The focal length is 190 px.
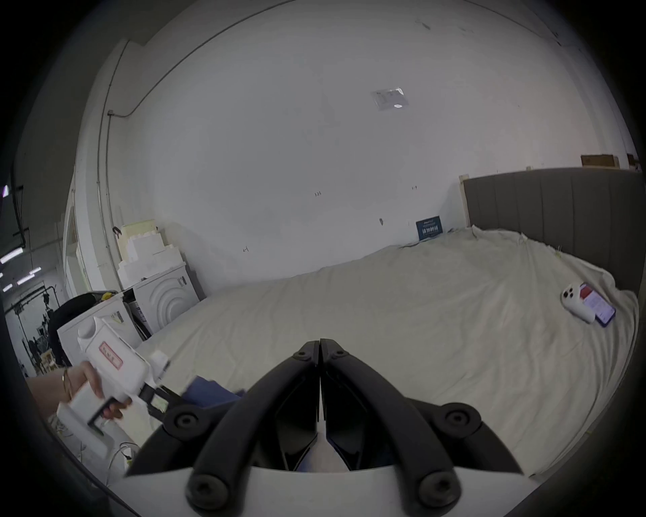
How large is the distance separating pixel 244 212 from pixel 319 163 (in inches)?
24.54

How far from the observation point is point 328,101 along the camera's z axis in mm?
978

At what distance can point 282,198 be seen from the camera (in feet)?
3.948

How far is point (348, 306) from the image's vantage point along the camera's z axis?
2.056 ft

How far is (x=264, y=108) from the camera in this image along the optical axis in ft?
3.390

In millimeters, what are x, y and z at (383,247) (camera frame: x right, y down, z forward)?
(387, -72, 1194)

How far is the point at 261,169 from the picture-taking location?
1165 mm

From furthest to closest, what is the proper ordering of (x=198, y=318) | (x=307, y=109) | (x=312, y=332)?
(x=307, y=109) → (x=198, y=318) → (x=312, y=332)

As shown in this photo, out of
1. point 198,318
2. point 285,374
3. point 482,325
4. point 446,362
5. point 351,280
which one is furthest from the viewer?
point 198,318

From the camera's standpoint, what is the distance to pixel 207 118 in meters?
1.083

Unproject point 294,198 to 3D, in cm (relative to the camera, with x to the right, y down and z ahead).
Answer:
(-18.7, -39.3, 119.2)

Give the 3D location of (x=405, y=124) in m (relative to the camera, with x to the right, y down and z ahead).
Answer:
(0.530, -0.864, 0.956)

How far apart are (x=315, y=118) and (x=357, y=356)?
1305mm

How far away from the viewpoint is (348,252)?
1.234 metres

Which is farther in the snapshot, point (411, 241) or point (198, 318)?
point (411, 241)

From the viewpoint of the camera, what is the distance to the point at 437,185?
1036 millimetres

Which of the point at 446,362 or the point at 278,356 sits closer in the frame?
the point at 446,362

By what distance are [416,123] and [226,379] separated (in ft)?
5.171

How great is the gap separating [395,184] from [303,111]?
0.774 metres

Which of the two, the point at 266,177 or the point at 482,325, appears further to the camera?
the point at 266,177

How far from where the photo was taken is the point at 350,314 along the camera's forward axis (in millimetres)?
574

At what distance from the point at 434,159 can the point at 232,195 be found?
140.9 cm

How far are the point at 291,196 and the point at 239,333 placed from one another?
88.8 cm
